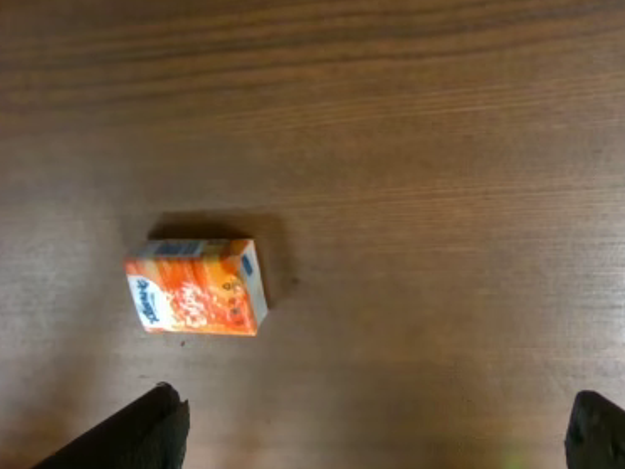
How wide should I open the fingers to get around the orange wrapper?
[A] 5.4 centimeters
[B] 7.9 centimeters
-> A
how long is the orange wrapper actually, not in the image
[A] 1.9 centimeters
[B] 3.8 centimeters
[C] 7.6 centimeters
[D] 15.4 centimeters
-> C
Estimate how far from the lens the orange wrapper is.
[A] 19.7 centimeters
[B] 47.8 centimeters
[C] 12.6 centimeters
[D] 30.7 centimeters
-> D
